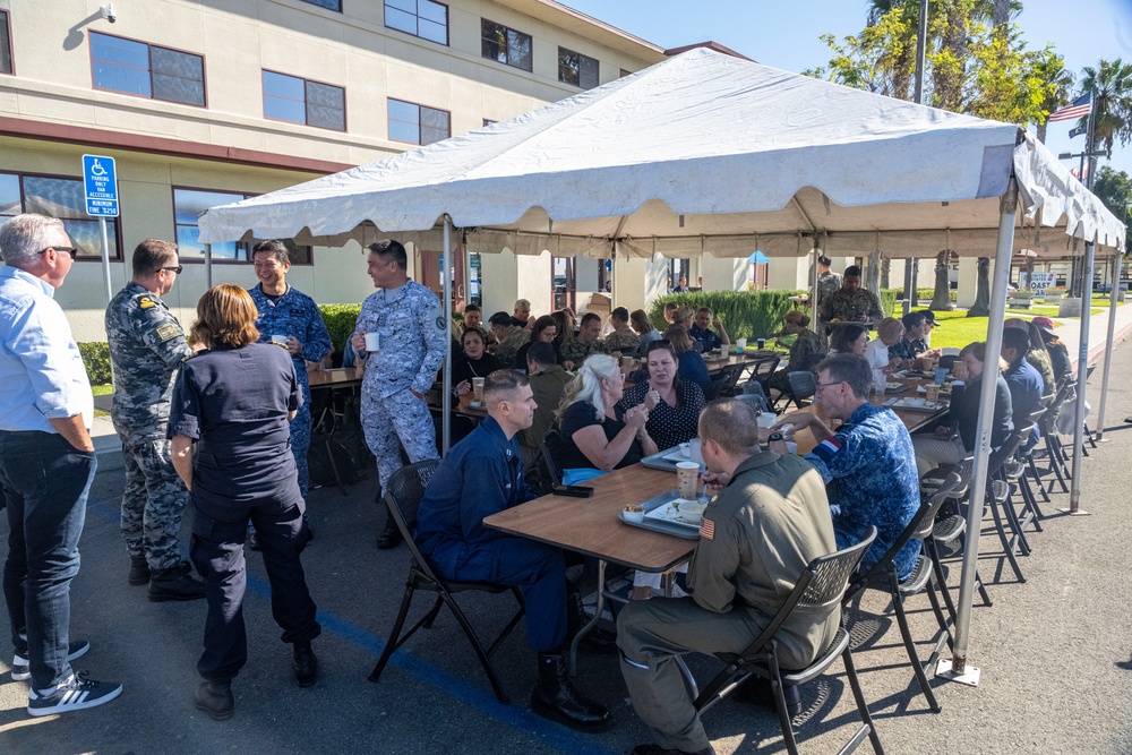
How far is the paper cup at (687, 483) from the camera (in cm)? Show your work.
Endpoints: (687, 461), (687, 500)
Actual span ≈ 17.5 cm
Apparent span = 500 − 461 = 39 px
Focal length ≈ 720 px
Distance from the camera = focal length × actual span ÷ apparent span = 720 × 17.5 ÷ 39 = 323.1 cm
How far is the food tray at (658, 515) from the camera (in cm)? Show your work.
Endpoints: (619, 512), (699, 530)
Actual span ≈ 32.7 cm
Apparent span = √((699 − 619)² + (530 − 512)²) = 82 px
Distance from the camera = focal length × actual span ÷ apparent span = 720 × 32.7 ÷ 82 = 287.1 cm
